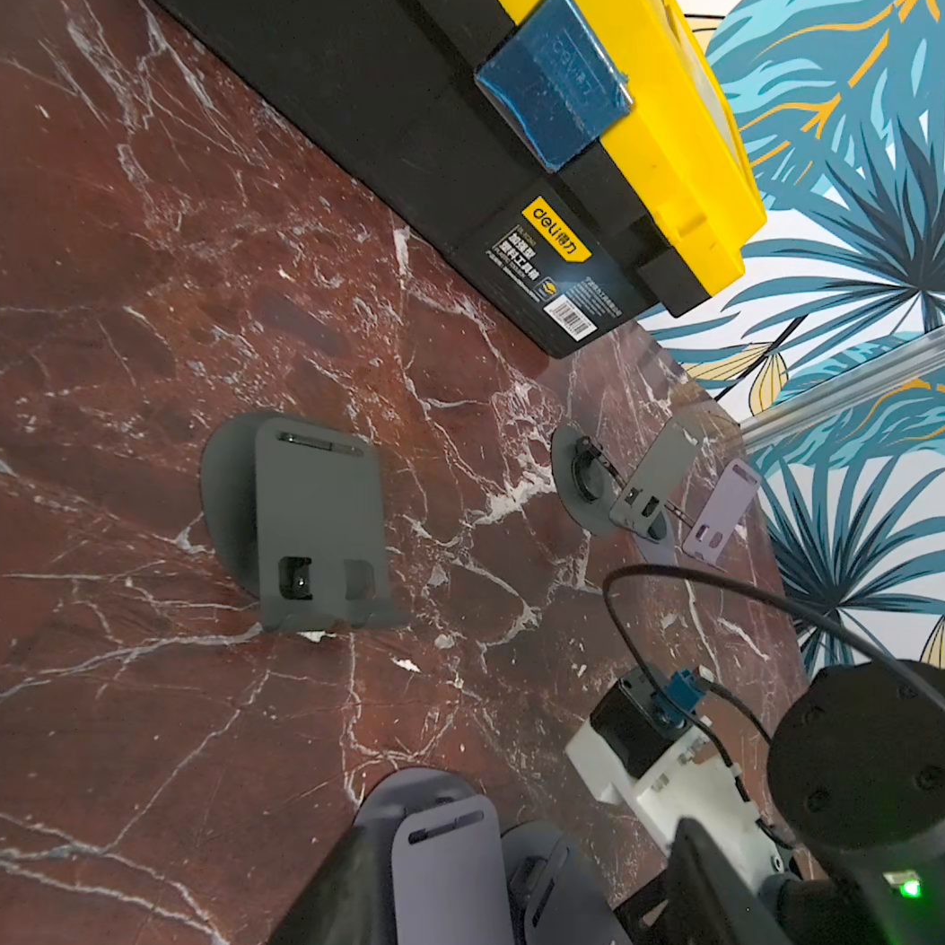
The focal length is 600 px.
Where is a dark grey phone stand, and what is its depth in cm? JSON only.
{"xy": [293, 507], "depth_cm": 23.9}
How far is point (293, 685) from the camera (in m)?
0.235
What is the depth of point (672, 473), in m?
0.441
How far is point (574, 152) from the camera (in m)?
0.335
